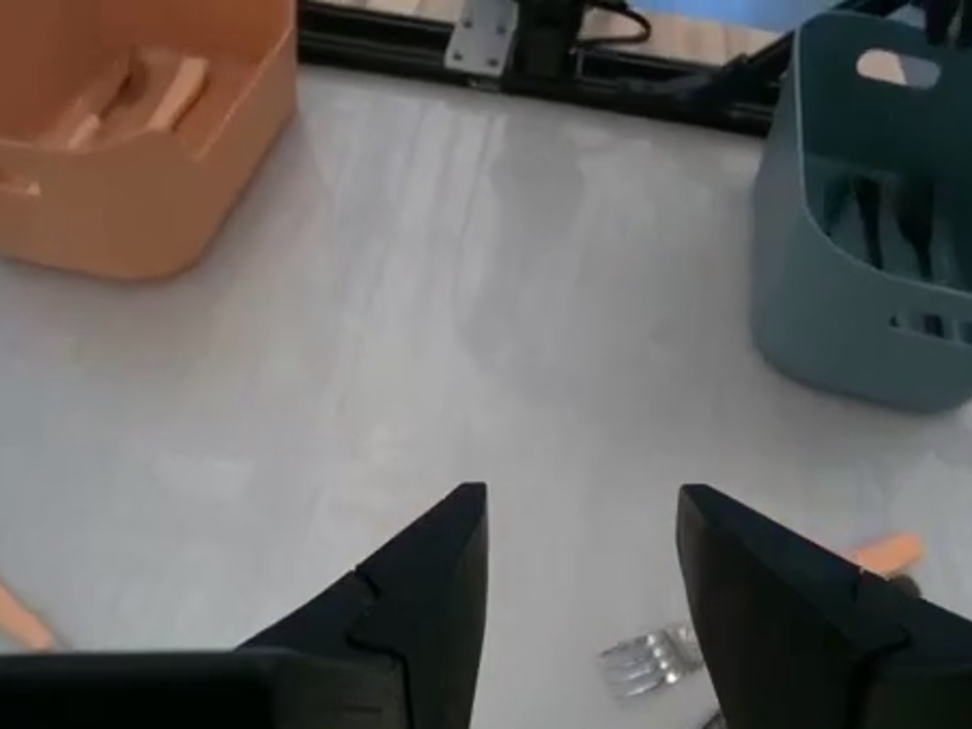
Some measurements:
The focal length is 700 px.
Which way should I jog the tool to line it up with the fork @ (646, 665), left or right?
Right.
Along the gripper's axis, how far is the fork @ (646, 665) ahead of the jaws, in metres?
About 0.203 m.
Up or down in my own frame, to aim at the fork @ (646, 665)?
Down.
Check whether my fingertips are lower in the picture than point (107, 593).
No.
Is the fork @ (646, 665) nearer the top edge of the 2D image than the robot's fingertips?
No.
